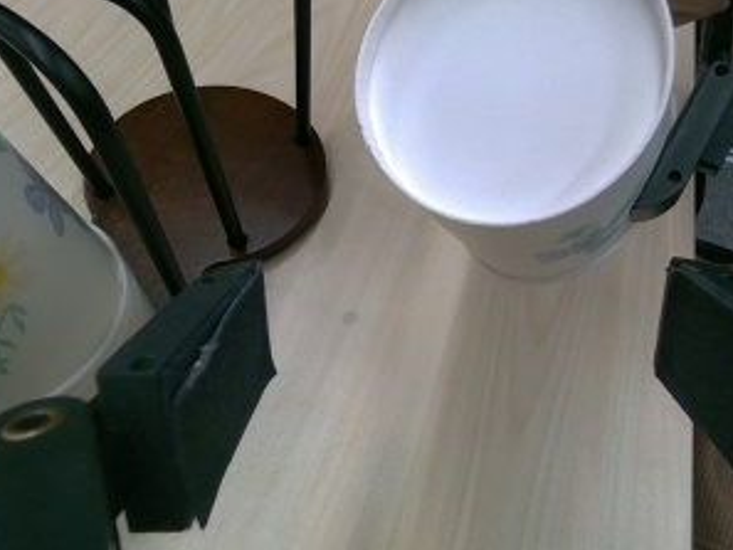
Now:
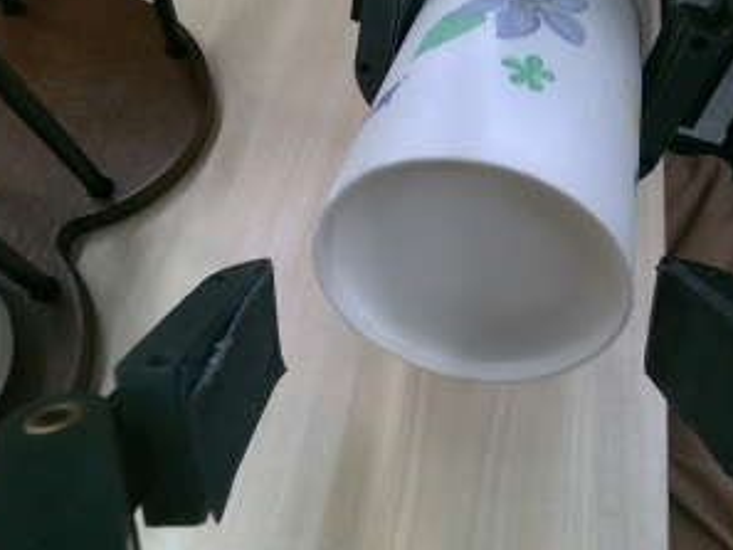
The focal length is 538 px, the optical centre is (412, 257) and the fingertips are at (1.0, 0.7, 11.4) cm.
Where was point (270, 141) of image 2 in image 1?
[367, 217]
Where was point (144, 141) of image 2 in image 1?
[272, 208]
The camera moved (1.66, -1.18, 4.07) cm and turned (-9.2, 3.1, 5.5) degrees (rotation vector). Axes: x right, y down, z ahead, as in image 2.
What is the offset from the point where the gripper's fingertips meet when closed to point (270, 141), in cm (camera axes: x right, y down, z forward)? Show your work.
In image 1: (367, 217)
Lens distortion: small
With the camera's turn undone = (367, 217) rotated by (9.2, -3.1, -5.5) degrees = (328, 134)
Shift in x = 328 − 270 = 58 px
Pixels from centre = 328 − 412 = -84 px
Depth = (focal length × move right − pixels from centre × move ahead) ÷ shift = (538 × 1.66 − (-84) × 4.07) ÷ 58 = (893.08 − (-341.88)) ÷ 58 = 1234.96 ÷ 58 = 21.3 cm
Right of the camera = (x − centre x) × depth ÷ focal length = (270 − 412) × 21.3 ÷ 538 = -5.6 cm
Down from the camera = (y − centre y) × depth ÷ focal length = (141 − 257) × 21.3 ÷ 538 = -4.6 cm
From the fingertips = (right, down, depth) − fingertips = (-5.6, -4.6, 21.3) − (1.0, 0.7, 11.4) = (-6.6, -5.3, 9.9) cm
Between the fingers? no
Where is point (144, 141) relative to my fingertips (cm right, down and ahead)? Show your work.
In image 1: (272, 208)
Lens distortion: small
With the camera's turn undone = (272, 208) rotated by (9.2, -3.1, -5.5) degrees = (228, 133)
Shift in x = 228 − 144 = 84 px
Pixels from centre = 228 − 412 = -184 px
Depth = (focal length × move right − pixels from centre × move ahead) ÷ shift = (538 × 1.66 − (-184) × 4.07) ÷ 84 = (893.08 − (-748.88)) ÷ 84 = 1641.96 ÷ 84 = 19.5 cm
Right of the camera = (x − centre x) × depth ÷ focal length = (144 − 412) × 19.5 ÷ 538 = -9.7 cm
Down from the camera = (y − centre y) × depth ÷ focal length = (141 − 257) × 19.5 ÷ 538 = -4.2 cm
From the fingertips = (right, down, depth) − fingertips = (-9.7, -4.2, 19.5) − (1.0, 0.7, 11.4) = (-10.7, -4.9, 8.1) cm
Between the fingers? no
